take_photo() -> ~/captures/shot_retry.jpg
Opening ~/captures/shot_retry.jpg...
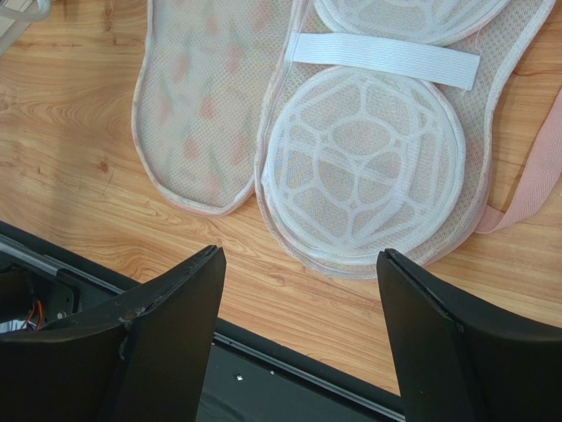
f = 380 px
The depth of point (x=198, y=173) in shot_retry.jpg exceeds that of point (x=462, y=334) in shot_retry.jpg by 30.9 cm.
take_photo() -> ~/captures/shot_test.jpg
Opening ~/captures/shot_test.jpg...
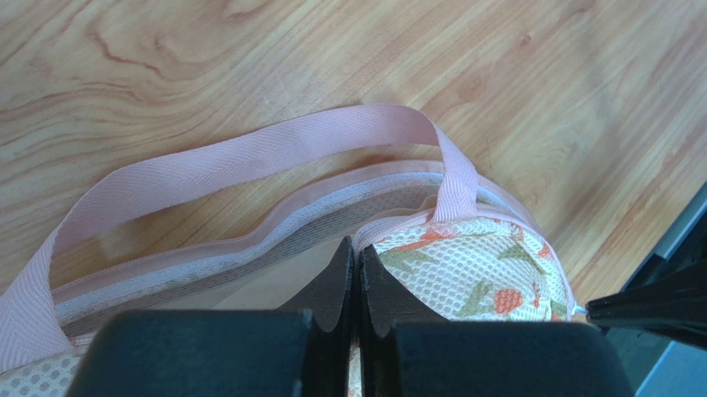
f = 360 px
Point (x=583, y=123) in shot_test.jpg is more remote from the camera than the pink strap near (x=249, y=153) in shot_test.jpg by 10.0 cm.
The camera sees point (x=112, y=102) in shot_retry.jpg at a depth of 43.8 cm.
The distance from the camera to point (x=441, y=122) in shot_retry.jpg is 25.2 cm.
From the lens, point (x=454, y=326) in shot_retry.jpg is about 7.2 cm away.
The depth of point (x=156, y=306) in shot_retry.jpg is 8.7 cm.
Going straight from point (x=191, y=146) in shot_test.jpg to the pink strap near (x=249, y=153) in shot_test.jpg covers 2.2 cm.
